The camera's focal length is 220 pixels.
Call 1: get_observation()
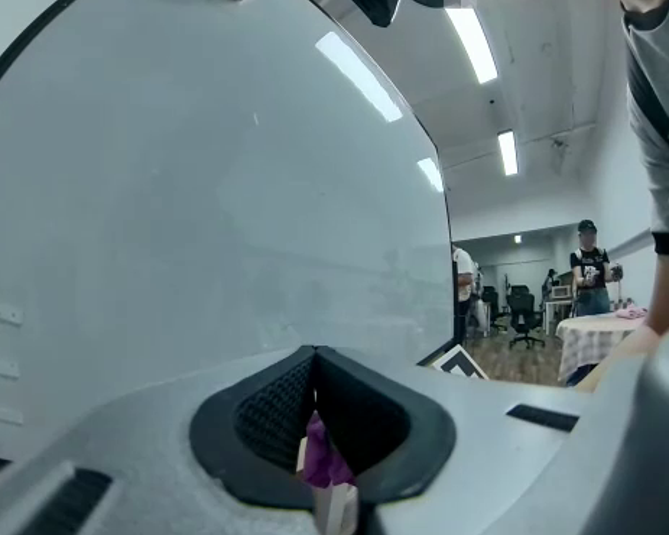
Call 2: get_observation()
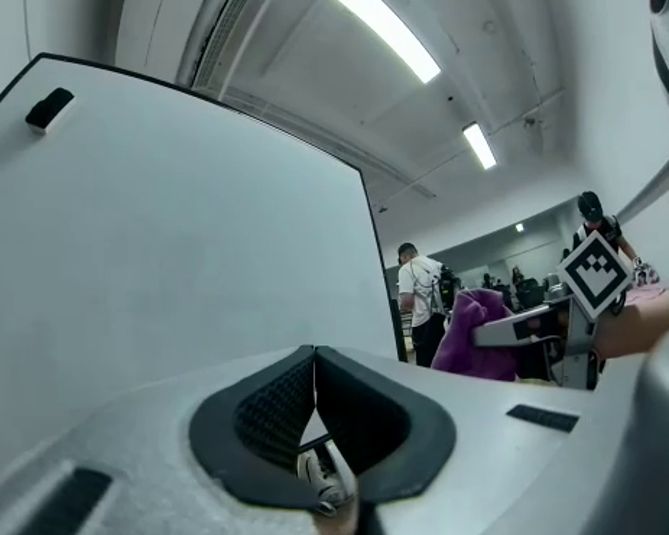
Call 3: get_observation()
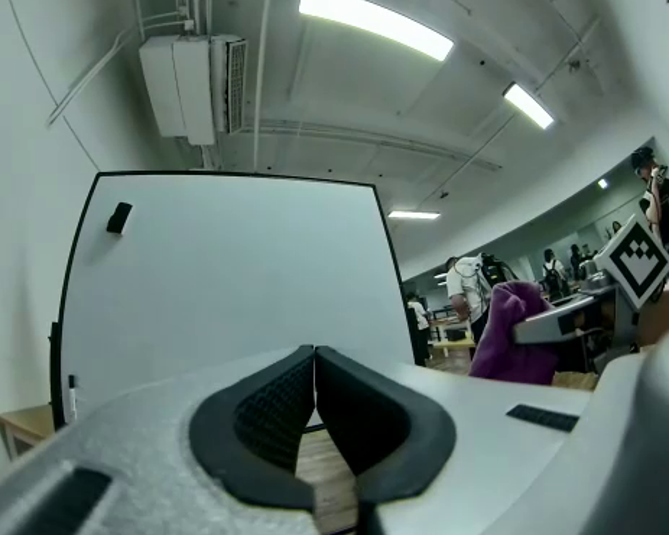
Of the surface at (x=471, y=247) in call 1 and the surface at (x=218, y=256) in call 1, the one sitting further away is the surface at (x=471, y=247) in call 1.
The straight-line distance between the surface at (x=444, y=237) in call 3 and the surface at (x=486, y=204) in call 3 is 137.7 cm.
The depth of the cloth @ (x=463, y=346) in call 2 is 23.5 cm.
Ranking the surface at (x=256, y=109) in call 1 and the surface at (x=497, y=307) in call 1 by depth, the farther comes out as the surface at (x=497, y=307) in call 1.
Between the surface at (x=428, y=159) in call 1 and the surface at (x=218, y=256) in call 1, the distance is 85.8 cm.
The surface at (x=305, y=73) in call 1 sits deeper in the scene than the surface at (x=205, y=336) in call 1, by 10.4 cm.
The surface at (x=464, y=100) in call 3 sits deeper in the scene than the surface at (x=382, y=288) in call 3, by 137.1 cm.
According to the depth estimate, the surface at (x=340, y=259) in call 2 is 63.0 cm from the camera.
